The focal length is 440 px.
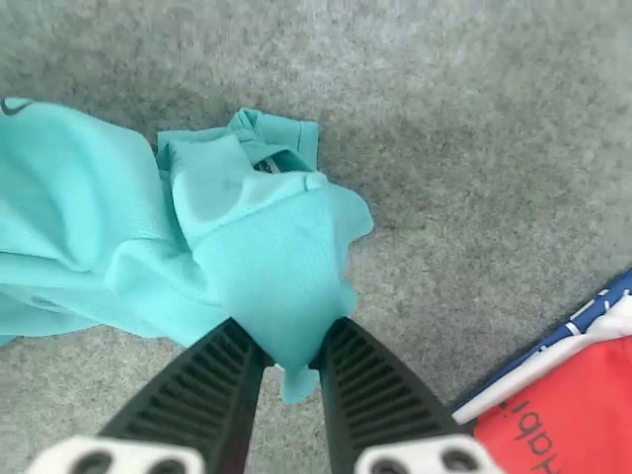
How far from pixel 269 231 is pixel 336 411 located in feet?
0.166

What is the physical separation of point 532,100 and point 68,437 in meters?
0.326

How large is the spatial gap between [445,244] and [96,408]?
8.64 inches

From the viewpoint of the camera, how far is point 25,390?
0.801ft

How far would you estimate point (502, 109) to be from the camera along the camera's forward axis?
256 millimetres

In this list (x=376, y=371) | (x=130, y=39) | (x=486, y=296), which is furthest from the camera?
(x=486, y=296)

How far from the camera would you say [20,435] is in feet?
0.811

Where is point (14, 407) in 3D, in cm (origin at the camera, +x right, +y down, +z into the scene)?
(-17.3, 9.4, 24.5)

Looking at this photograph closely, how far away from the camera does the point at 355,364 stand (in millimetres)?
107

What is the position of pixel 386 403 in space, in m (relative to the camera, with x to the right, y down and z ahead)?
(0.012, 0.034, 0.093)

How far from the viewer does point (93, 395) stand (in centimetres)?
24.9

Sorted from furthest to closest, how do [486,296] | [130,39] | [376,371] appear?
[486,296] → [130,39] → [376,371]

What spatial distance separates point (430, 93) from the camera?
0.250 meters

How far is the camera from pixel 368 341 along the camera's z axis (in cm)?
11.4

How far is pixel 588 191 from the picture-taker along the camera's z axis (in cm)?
26.9

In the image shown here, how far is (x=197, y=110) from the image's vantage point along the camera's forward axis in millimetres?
237

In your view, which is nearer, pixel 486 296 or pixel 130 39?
pixel 130 39

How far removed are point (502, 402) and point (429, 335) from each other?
0.175 feet

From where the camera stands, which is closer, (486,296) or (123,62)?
(123,62)

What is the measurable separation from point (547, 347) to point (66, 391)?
0.275 metres

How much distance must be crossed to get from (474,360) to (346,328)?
0.182m

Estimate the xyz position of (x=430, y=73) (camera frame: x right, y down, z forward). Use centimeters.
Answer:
(5.7, -9.1, 24.9)

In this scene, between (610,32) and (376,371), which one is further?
(610,32)
